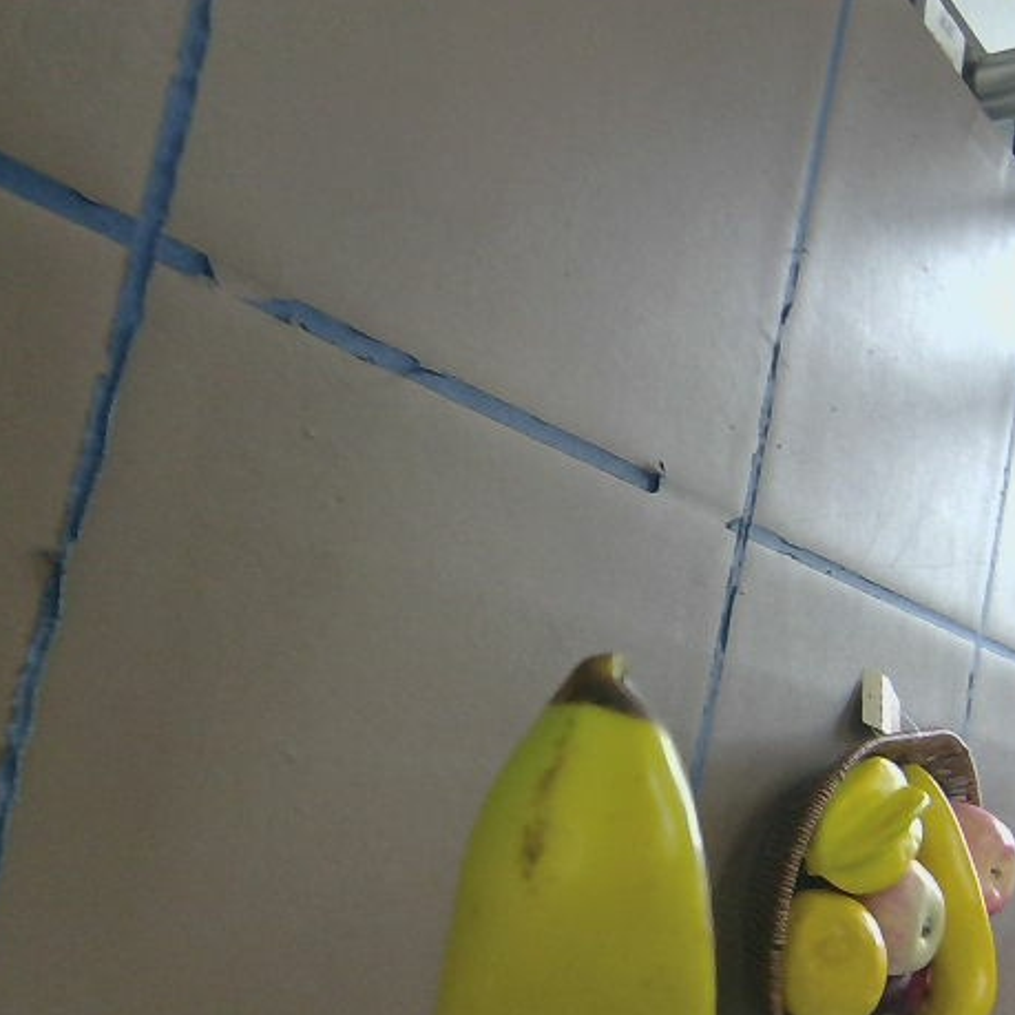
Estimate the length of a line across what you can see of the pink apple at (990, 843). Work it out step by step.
Actual span ~ 7.4 cm
Opposite edges: (979, 807), (1010, 901)
Apparent span = sqrt((1010 - 979)**2 + (901 - 807)**2) = 99 px
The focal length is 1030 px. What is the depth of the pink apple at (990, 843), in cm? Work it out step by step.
Depth = focal length * actual span / apparent span = 1030 * 7.4 / 99 = 77.0 cm
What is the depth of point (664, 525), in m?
0.563
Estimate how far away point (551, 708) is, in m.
0.140
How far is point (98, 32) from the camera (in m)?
0.331
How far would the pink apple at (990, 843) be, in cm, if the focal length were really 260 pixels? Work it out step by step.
Depth = focal length * actual span / apparent span = 260 * 7.4 / 99 = 19.4 cm
